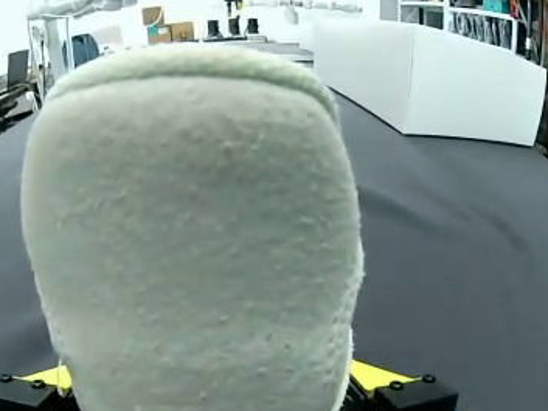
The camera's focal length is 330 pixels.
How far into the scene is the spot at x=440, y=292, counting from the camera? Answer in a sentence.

Measured from the camera, the spot at x=440, y=292 is 16.1 centimeters away.

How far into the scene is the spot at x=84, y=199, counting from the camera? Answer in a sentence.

Measured from the camera, the spot at x=84, y=199 is 4.4 centimeters away.

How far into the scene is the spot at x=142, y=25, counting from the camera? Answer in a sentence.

Measured from the camera, the spot at x=142, y=25 is 363.6 centimeters away.

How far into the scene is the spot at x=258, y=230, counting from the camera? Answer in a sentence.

Measured from the camera, the spot at x=258, y=230 is 5.0 centimeters away.

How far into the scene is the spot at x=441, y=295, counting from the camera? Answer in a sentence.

Measured from the camera, the spot at x=441, y=295 is 15.9 centimeters away.

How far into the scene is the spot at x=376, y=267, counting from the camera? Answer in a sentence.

Measured from the camera, the spot at x=376, y=267 is 17.8 centimeters away.

